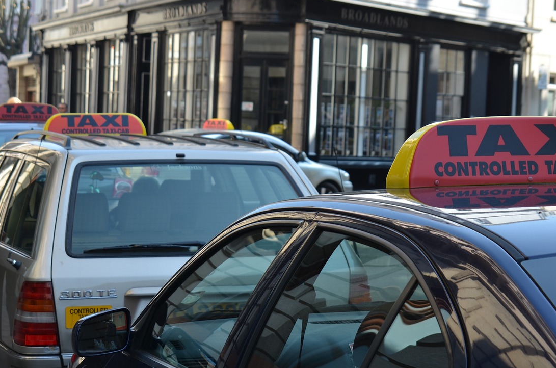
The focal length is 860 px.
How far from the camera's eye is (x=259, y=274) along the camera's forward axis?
2.80 meters

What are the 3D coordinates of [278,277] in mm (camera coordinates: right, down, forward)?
(1, 235, 2166)

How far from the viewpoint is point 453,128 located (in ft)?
8.61

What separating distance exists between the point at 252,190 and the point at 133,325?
1877mm

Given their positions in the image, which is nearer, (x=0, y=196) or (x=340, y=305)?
(x=340, y=305)

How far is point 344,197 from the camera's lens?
229cm

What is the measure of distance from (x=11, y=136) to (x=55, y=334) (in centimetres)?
675

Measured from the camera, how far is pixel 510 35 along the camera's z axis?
24200 millimetres

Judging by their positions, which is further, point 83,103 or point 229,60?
point 83,103

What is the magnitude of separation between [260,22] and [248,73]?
3.95 ft

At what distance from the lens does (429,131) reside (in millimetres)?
2538

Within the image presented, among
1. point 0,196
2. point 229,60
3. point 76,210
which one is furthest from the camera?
point 229,60

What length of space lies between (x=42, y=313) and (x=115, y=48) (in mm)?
22102

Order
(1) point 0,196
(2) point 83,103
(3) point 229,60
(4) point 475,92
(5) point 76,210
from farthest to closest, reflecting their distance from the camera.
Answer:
(2) point 83,103, (4) point 475,92, (3) point 229,60, (1) point 0,196, (5) point 76,210

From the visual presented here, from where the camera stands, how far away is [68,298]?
13.0ft

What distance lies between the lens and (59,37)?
29.8 m

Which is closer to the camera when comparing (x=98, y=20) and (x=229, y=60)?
(x=229, y=60)

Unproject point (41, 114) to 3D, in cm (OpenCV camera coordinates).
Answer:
(-340, -100, 1230)

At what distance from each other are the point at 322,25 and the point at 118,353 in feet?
57.9

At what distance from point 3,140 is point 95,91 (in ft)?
56.0

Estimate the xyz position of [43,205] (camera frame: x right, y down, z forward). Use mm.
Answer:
(-1164, 107, 4239)

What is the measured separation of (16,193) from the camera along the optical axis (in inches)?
191

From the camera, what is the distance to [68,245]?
13.5ft
